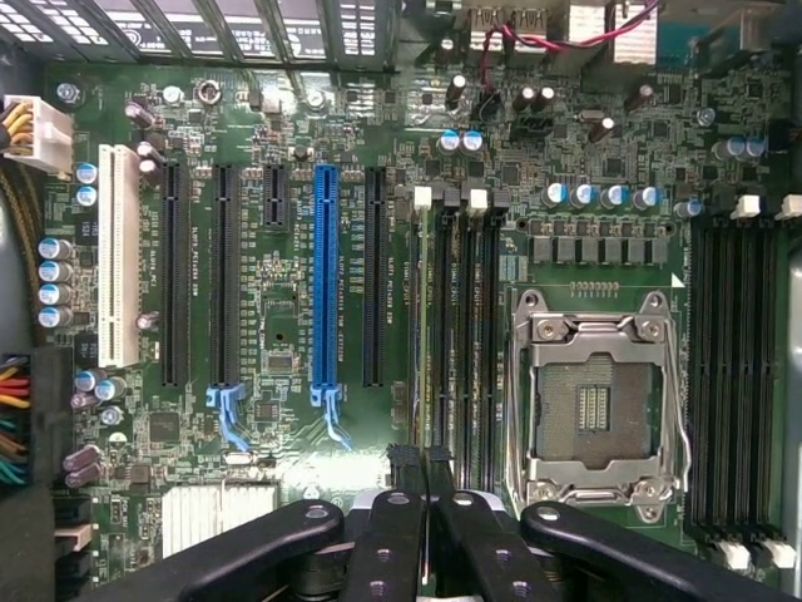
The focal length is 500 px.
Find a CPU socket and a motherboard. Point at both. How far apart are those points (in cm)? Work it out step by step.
CPU socket: at (594, 433), depth ≈ 21.5 cm
Motherboard: at (327, 269), depth ≈ 20.3 cm
Gap across the image ≈ 13.5 cm
Depth gap = 21.5 - 20.3 = 1.2 cm
Straight-line distance = sqrt(gap across the image^2 + depth gap^2) = sqrt(13.5^2 + 1.2^2) = 13.6 cm
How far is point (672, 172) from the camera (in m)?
0.22
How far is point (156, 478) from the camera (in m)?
0.21
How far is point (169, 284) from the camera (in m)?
0.20
